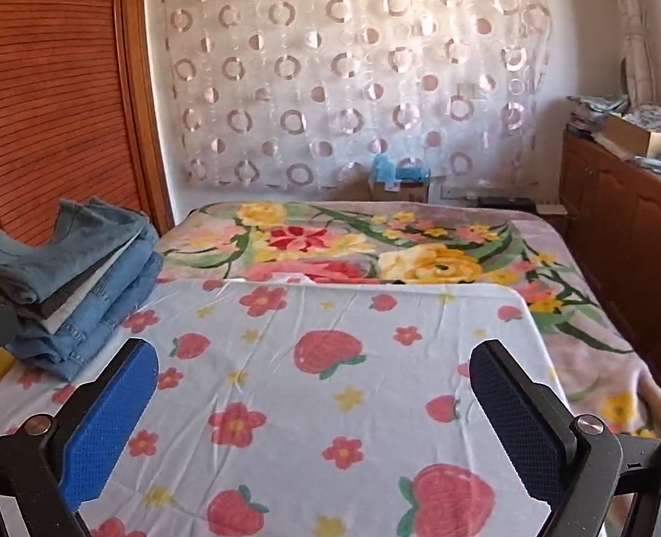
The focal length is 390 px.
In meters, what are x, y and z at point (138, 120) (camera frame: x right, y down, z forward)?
(-0.701, -0.533, 1.264)

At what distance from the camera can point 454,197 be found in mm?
2098

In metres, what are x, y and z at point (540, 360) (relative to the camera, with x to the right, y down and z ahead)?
(0.245, 0.111, 0.411)

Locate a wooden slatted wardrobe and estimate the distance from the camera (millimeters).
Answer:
(4, 90), 664 millimeters

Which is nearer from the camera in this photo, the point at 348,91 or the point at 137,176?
the point at 137,176

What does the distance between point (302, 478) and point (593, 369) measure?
67.0 cm

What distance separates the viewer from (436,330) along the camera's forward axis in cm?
47.9

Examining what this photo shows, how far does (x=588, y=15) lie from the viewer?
4.937 ft

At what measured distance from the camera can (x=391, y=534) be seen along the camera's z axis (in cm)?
26.1

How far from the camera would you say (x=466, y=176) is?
207.4cm

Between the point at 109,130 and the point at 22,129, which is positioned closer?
the point at 22,129

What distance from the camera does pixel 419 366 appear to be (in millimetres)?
431

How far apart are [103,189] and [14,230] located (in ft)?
1.331

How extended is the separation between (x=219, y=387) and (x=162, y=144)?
2.211 m

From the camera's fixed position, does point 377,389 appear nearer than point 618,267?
Yes

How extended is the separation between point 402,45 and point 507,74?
0.584 m

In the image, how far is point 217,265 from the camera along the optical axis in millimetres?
1192

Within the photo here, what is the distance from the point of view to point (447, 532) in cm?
25.7
